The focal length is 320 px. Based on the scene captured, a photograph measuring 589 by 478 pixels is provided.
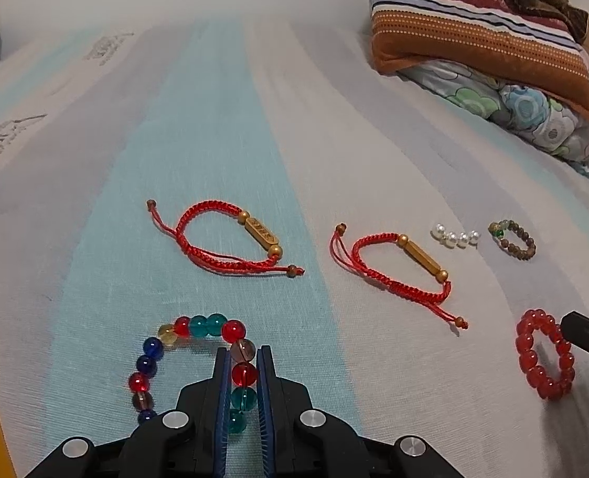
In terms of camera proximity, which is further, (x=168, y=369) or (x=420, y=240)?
(x=420, y=240)

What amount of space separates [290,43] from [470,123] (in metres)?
0.510

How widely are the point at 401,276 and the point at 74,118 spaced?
43.3 cm

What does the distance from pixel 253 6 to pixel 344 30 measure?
0.326 metres

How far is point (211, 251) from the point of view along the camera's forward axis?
187 mm

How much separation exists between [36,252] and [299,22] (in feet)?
3.692

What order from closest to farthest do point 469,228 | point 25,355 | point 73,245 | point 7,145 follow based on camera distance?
point 25,355 → point 73,245 → point 469,228 → point 7,145

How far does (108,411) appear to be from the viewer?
11.0cm

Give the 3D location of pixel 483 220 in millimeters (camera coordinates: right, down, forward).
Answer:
(189, -24, 282)

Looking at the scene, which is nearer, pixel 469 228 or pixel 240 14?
pixel 469 228

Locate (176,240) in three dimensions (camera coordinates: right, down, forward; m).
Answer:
(-0.071, 0.000, 0.187)

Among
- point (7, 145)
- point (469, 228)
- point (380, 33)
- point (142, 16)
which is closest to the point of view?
point (469, 228)

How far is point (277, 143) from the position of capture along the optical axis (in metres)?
0.317

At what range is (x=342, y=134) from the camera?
0.366m

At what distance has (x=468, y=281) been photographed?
0.698ft

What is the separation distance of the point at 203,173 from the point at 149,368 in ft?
0.558

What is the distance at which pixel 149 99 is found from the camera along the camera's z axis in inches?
15.70

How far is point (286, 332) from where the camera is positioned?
158mm

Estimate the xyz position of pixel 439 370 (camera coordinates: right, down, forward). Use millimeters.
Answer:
(84, 70, 157)

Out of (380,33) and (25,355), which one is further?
(380,33)

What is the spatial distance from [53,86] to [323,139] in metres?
0.578

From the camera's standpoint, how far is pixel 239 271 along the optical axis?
0.577 feet

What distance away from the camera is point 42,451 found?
0.086m
